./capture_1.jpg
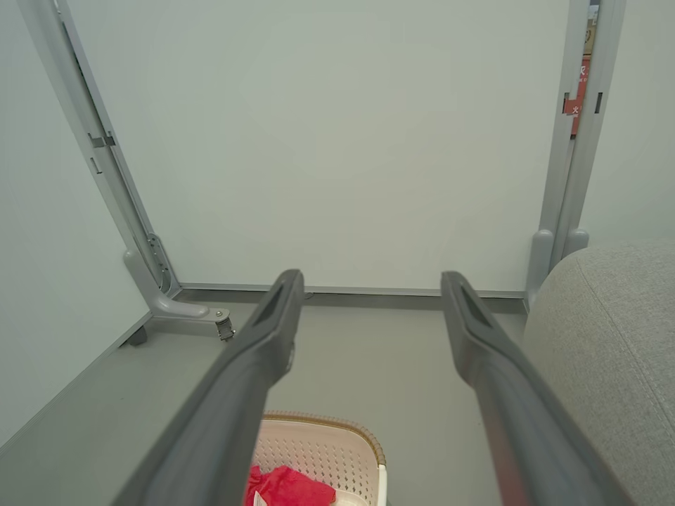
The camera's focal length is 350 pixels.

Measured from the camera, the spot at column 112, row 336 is 80.7 cm away.
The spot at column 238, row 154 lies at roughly 78.6 cm from the camera.
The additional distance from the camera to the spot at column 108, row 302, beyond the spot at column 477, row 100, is 18.0 cm.
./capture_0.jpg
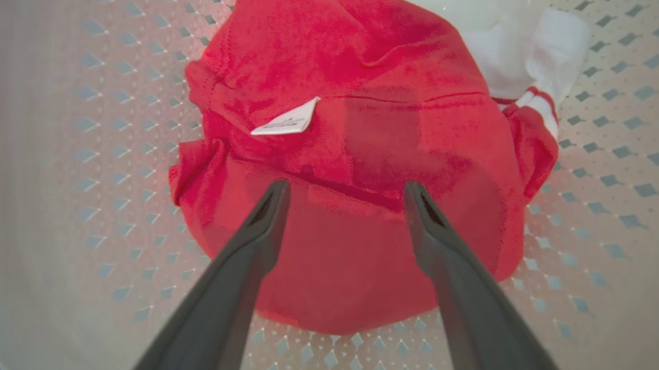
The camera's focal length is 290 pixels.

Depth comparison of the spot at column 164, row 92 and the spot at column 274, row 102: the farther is the spot at column 274, row 102.
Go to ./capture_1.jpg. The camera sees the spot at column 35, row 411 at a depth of 64.8 cm.
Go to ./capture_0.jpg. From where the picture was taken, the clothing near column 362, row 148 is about 15.2 cm away.
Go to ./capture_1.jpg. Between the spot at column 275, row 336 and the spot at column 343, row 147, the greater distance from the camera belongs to the spot at column 343, row 147.
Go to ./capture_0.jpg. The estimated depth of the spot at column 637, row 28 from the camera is 11.0 cm.
